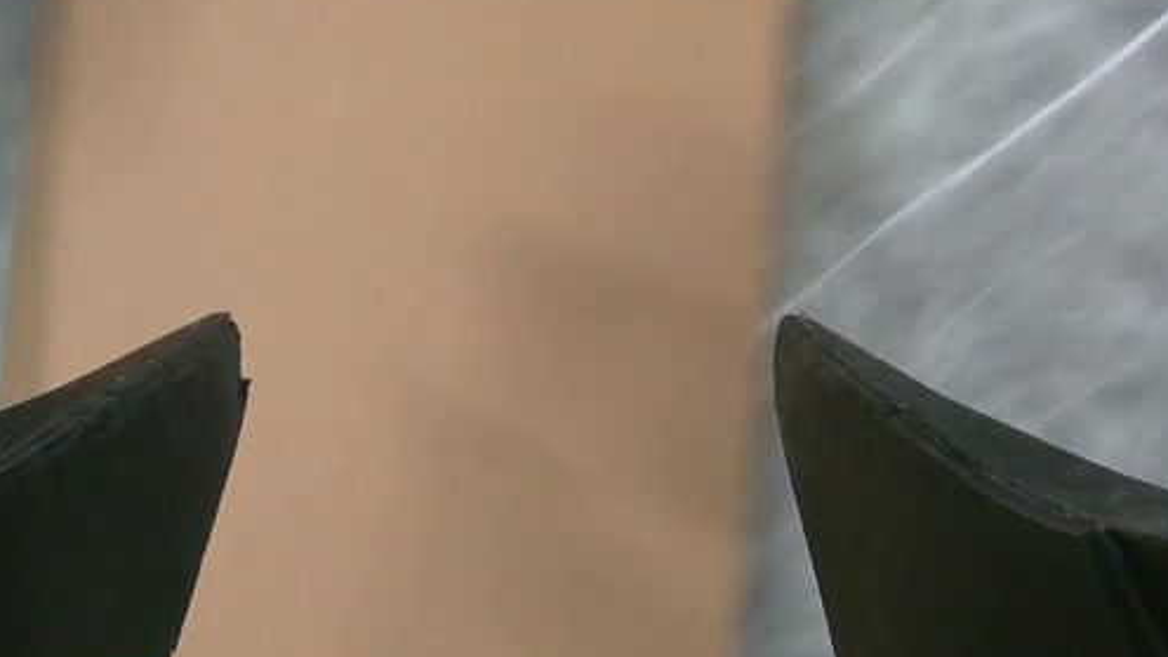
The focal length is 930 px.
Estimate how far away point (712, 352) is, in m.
0.222
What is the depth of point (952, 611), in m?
0.086
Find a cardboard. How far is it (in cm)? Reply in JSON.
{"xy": [413, 43], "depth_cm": 22.9}
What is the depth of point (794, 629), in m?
0.287
